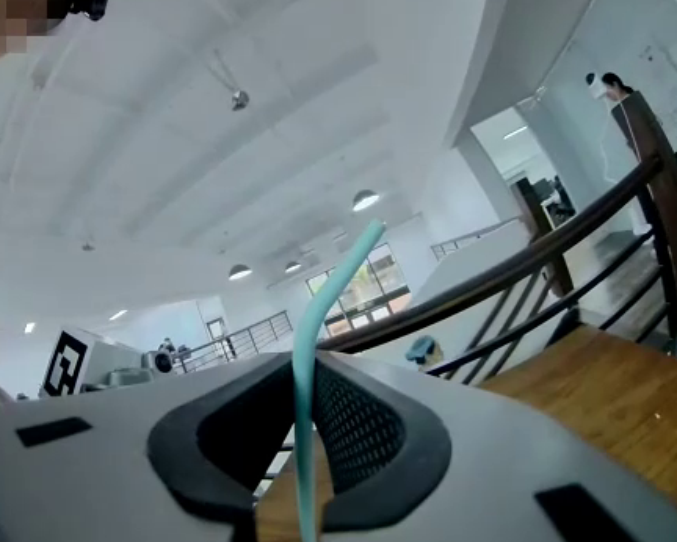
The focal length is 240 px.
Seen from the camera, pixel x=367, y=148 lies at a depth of 15.8 feet.
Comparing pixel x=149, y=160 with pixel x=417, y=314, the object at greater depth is pixel x=149, y=160.
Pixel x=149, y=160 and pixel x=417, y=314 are 12.3 feet apart.
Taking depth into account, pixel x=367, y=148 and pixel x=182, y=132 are 12.4 feet apart.
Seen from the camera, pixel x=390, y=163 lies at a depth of 18.8 feet.
